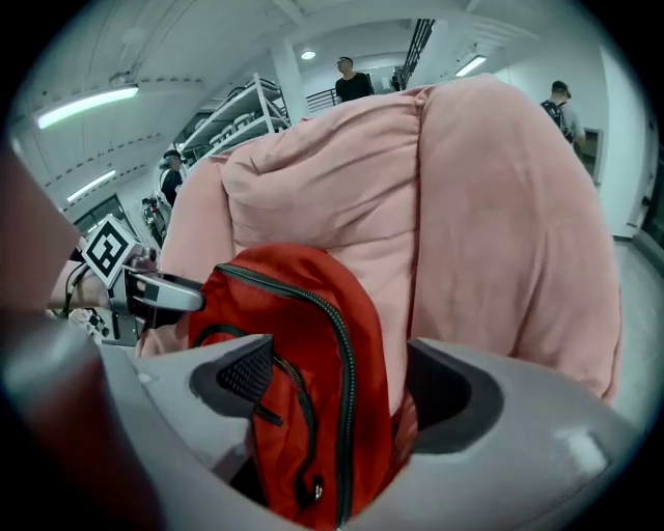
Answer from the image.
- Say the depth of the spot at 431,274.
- 5.8 inches.
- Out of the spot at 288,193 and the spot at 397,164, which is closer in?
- The spot at 397,164.
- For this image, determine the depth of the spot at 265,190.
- 8.6 inches.
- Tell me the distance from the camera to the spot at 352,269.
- 8.5 inches.
